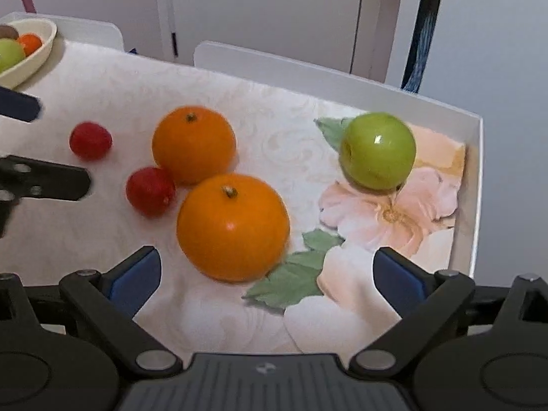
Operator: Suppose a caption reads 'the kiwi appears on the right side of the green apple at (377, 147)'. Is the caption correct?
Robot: No
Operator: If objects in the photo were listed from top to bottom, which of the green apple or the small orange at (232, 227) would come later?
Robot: The small orange
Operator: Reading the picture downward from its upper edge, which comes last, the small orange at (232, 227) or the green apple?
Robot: The small orange
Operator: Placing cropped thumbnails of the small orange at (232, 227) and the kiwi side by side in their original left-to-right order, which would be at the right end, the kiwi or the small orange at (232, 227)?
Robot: The small orange
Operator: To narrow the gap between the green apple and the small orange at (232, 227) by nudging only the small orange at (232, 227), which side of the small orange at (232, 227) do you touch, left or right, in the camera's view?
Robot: Left
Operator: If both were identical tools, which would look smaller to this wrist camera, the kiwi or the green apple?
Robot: The kiwi
